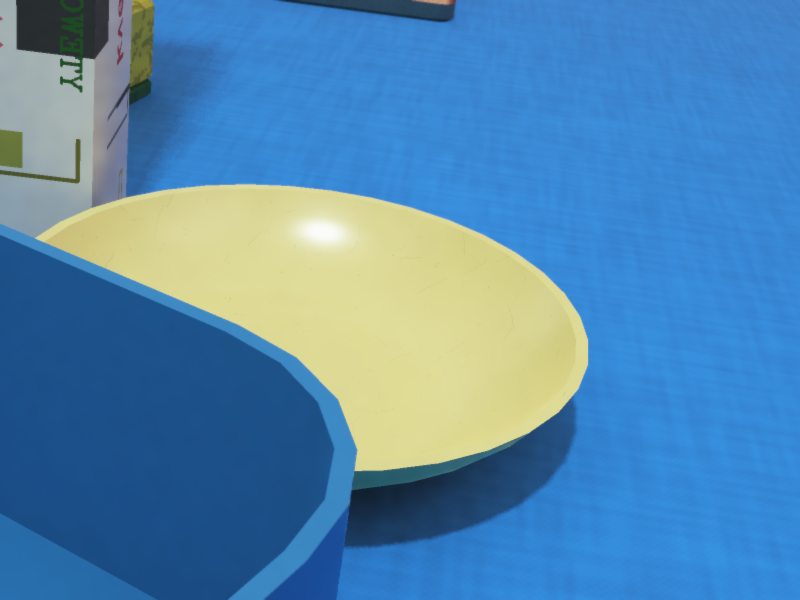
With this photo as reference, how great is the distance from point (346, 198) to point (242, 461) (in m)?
0.16

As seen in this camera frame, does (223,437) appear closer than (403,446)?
Yes

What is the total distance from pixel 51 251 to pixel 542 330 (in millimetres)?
140

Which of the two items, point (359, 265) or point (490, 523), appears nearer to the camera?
point (490, 523)

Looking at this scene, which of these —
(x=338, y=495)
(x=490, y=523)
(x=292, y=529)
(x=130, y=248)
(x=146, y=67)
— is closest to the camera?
(x=338, y=495)

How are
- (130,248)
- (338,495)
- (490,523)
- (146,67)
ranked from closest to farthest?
(338,495)
(490,523)
(130,248)
(146,67)

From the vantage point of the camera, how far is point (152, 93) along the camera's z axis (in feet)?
1.65

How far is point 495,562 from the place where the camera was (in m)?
0.27

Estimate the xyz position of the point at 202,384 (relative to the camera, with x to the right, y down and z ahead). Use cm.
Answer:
(-3.4, 1.4, 21.5)

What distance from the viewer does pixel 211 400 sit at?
21.5cm

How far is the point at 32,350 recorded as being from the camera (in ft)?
0.77

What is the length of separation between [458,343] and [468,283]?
21 mm

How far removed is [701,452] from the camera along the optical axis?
31.9cm

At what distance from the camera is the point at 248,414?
0.689 ft

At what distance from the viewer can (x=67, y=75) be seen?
323 mm

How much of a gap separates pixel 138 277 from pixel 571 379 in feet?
0.40

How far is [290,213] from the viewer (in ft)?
1.20

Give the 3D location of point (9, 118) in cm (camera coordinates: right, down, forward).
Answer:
(-10.2, -4.7, 32.8)

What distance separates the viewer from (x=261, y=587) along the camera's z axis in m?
0.15

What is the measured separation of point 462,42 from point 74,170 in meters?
0.33

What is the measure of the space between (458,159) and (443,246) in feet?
0.43

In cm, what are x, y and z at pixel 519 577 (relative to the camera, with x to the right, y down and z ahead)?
(2.5, 5.9, 26.6)
